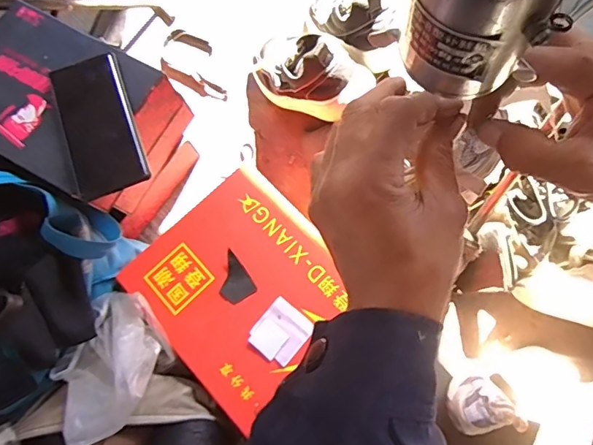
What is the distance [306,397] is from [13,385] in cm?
42.8

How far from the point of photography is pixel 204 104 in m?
0.771

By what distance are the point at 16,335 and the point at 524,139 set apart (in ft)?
1.688

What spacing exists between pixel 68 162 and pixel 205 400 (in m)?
0.315

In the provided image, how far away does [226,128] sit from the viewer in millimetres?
763

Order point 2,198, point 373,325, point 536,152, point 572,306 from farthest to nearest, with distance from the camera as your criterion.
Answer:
point 572,306, point 2,198, point 373,325, point 536,152

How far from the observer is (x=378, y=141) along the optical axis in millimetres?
238

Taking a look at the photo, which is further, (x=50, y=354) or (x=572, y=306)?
(x=572, y=306)

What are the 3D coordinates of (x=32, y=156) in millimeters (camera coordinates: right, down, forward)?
(-283, -75, 527)

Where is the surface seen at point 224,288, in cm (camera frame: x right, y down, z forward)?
(-8.5, 7.7, 60.1)

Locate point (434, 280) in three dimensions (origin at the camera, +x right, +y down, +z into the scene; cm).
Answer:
(7.3, 2.9, 24.7)

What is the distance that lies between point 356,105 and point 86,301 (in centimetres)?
42.7

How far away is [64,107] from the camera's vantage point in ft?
1.729

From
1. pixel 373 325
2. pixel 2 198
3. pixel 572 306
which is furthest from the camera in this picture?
pixel 572 306

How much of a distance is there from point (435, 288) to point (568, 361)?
534 mm

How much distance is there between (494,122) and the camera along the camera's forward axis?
10.03 inches

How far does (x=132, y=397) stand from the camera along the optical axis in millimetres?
515

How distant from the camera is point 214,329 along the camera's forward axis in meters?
0.594

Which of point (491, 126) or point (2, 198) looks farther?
point (2, 198)

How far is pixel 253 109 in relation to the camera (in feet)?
2.523

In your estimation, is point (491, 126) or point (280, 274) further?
point (280, 274)

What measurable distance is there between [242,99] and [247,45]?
100 millimetres

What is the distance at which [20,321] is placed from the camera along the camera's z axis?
519 mm
